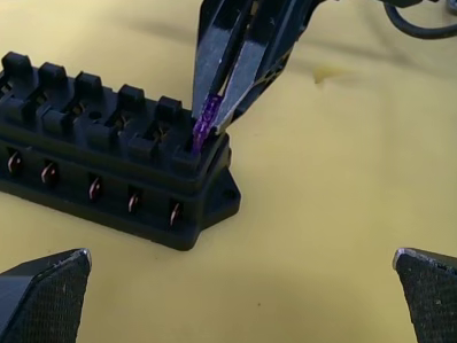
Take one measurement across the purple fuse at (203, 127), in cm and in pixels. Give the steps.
Physical size ≈ 2.0 cm
Edge pixels: (193, 150), (218, 95)
Size in the image = sqrt((218 - 193)^2 + (150 - 95)^2) = 60 px
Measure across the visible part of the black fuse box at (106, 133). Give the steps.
Physical size ≈ 5.1 cm
Edge pixels: (80, 216), (122, 86)
Size in the image = sqrt((122 - 80)^2 + (216 - 86)^2) = 137 px
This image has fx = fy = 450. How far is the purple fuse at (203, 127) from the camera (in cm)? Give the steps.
Distance from the camera = focal length * physical size / size in the image = 450 * 2.0 / 60 = 15.0 cm
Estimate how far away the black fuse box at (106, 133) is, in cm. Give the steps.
Distance from the camera = focal length * physical size / size in the image = 450 * 5.1 / 137 = 16.8 cm
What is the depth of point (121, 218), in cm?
16.7
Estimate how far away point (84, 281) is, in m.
0.103
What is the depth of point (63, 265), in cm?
9.0
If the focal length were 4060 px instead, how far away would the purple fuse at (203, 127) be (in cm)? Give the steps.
Distance from the camera = focal length * physical size / size in the image = 4060 * 2.0 / 60 = 135.3 cm
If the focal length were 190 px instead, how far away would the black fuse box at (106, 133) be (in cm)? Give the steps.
Distance from the camera = focal length * physical size / size in the image = 190 * 5.1 / 137 = 7.1 cm
